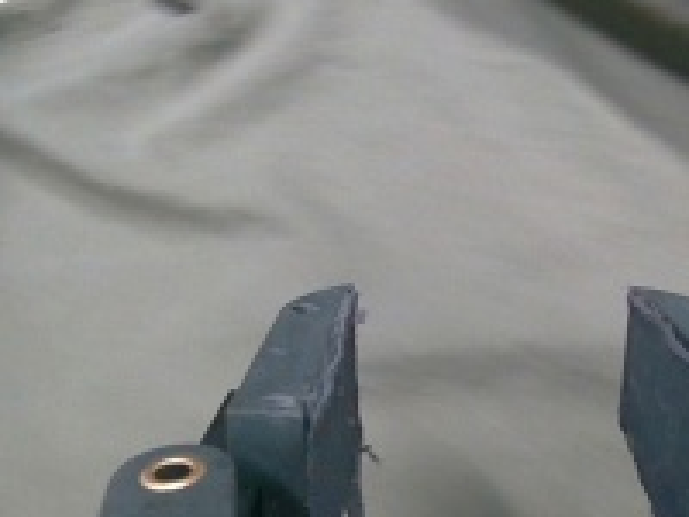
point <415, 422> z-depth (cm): 14.4
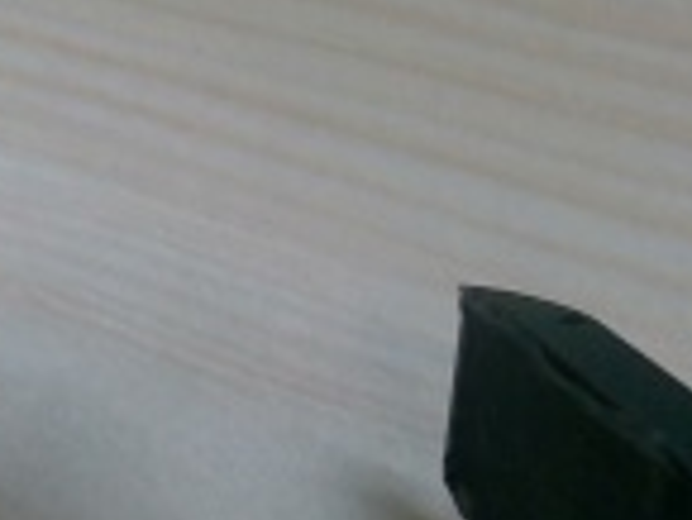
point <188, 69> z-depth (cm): 15.0
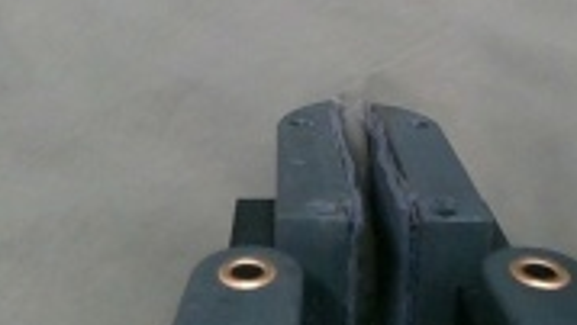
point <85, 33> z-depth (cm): 15.6
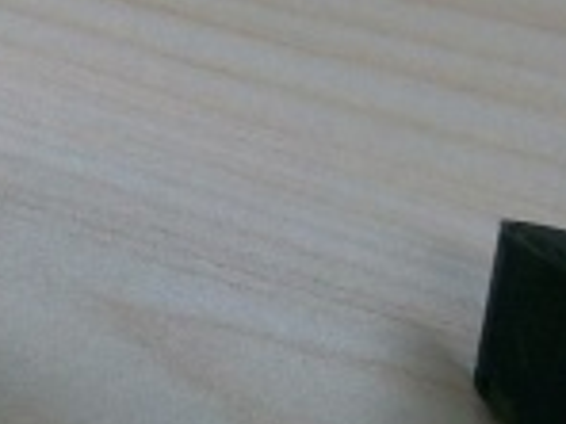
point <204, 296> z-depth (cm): 11.1
